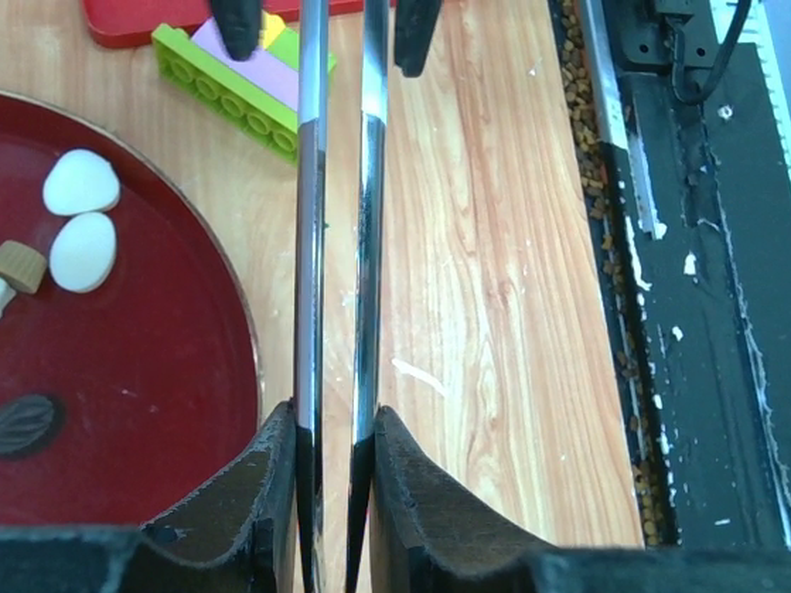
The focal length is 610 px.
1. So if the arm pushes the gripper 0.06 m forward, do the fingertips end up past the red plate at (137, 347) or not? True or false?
False
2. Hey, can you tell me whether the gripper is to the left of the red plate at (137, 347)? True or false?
False
